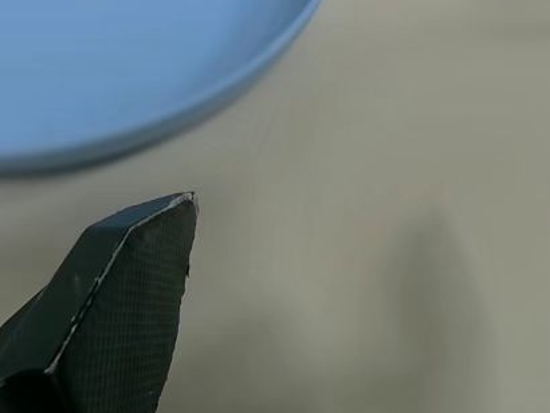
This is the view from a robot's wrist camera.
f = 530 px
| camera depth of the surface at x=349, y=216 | 141 mm |
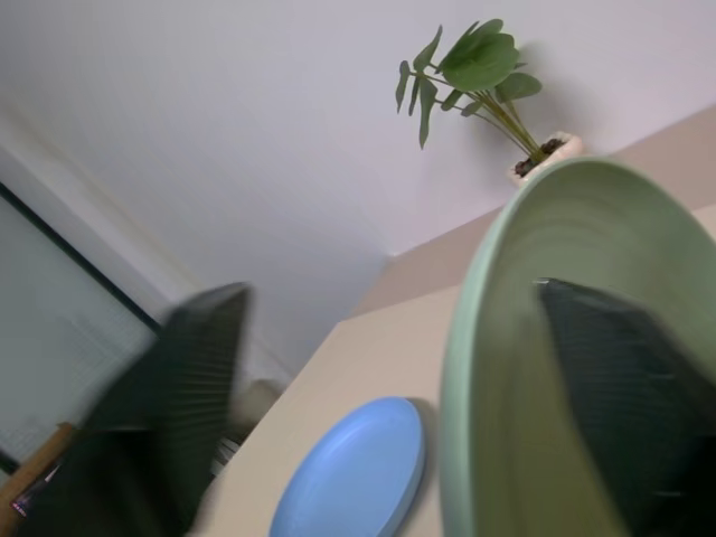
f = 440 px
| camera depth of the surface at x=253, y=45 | 789 mm |
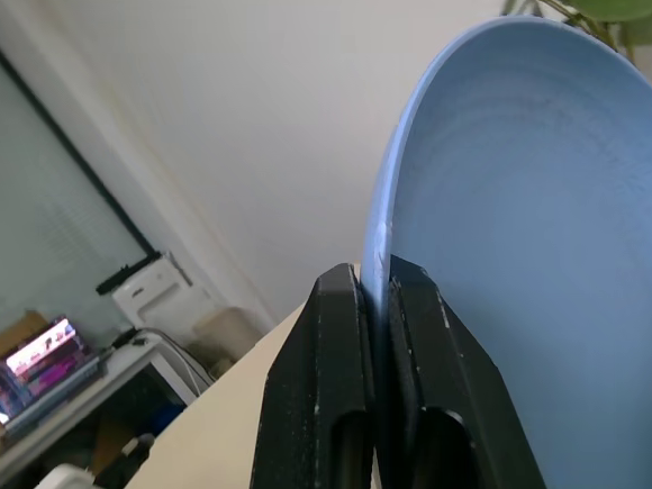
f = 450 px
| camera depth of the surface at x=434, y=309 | 71 mm |
